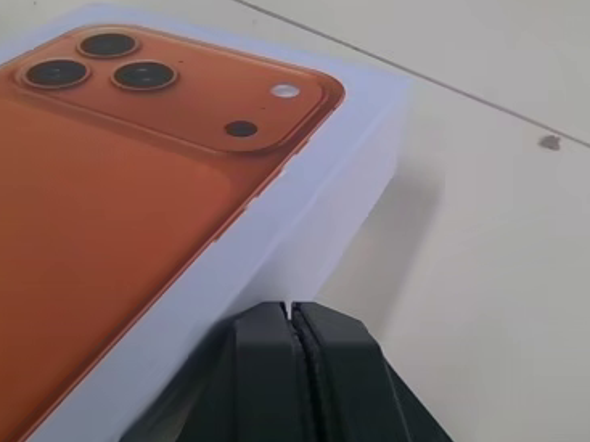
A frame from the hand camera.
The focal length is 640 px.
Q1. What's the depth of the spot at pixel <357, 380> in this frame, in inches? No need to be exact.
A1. The camera is 3 inches from the spot at pixel <357, 380>.

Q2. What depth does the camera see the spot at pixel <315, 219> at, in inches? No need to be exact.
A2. That's 4 inches.

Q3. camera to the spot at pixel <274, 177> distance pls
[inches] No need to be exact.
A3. About 4 inches.

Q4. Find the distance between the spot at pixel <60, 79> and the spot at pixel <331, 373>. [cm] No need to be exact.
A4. It's about 10 centimeters.

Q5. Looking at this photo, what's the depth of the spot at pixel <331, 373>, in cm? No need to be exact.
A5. 7 centimeters.

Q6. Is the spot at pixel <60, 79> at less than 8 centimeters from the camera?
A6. No

